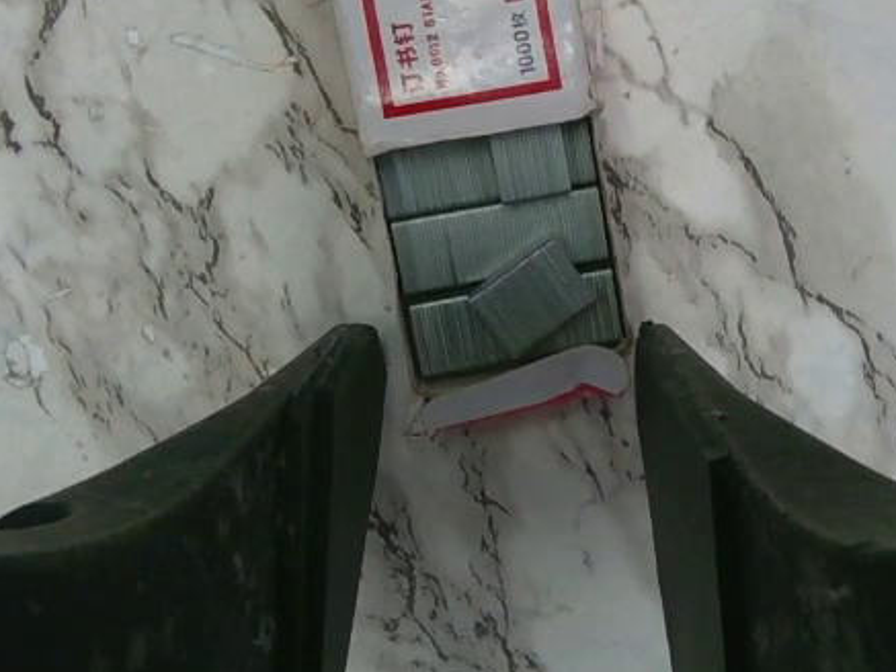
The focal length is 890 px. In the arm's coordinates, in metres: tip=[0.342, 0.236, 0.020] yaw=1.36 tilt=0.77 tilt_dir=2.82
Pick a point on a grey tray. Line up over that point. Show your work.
Grey tray: at (501, 269)
Spot straight below the gripper: (504, 341)
Offset right in the image ≈ -0.001 m
Offset up in the image ≈ 0.013 m
Image right, in the arm's axes = (cos(yaw), sin(yaw)) = (cos(1.36), sin(1.36)) = (0.209, 0.978)
Image up, in the arm's axes = (-sin(yaw), cos(yaw)) = (-0.978, 0.209)
Move = offset right · image right + offset up · image up = -0.001 · (0.209, 0.978) + 0.013 · (-0.978, 0.209) = (-0.013, 0.002) m
Target = tip + move = (0.342, 0.236) + (-0.013, 0.002) = (0.329, 0.238) m
Length of the move = √((-0.013)² + 0.002²) = 0.013 m
Already lined up (within 0.02 m)? 0.013 < 0.02, so yes
